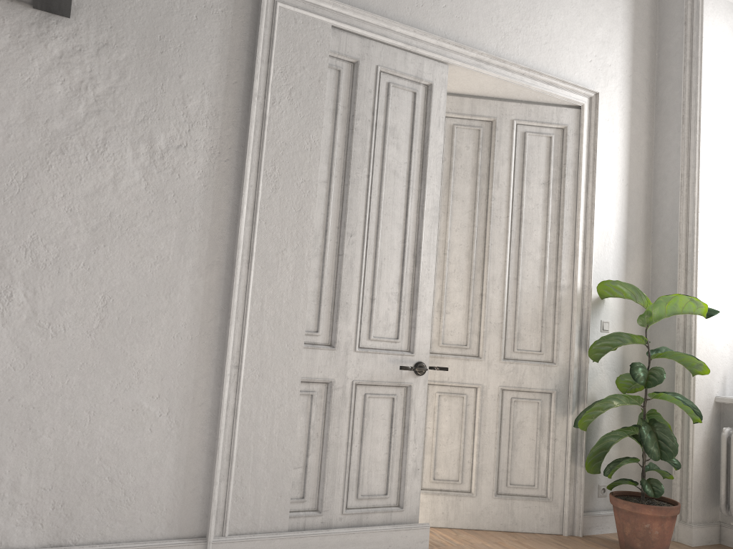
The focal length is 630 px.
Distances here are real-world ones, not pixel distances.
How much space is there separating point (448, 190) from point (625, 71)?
1.60 meters

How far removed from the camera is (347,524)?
11.0ft

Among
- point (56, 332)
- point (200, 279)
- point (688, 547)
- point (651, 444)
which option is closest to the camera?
point (56, 332)

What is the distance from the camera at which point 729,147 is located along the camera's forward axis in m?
4.42

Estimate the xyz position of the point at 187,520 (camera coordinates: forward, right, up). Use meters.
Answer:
(2.96, -0.84, -1.12)

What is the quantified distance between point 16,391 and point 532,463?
2.98 m

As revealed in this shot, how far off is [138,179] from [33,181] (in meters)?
0.44

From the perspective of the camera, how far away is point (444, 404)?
406 cm

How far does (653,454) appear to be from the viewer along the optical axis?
3604 mm

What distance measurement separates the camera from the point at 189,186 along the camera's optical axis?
3.05m

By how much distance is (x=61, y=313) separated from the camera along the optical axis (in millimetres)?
2768

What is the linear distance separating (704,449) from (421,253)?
2296mm

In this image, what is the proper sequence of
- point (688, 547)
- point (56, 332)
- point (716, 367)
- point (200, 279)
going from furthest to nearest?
point (716, 367) > point (688, 547) > point (200, 279) > point (56, 332)

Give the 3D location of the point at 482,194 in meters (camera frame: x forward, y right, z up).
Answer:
(4.21, 0.77, 0.57)

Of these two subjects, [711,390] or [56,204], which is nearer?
[56,204]

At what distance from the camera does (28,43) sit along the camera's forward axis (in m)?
2.77

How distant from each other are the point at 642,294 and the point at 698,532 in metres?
1.55

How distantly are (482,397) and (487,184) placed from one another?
55.3 inches

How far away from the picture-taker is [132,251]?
2.92 m

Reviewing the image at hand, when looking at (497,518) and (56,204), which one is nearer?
(56,204)

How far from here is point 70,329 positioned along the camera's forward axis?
278cm

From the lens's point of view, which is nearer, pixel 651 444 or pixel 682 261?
pixel 651 444

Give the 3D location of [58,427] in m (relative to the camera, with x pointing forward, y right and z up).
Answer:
(2.74, -1.33, -0.64)
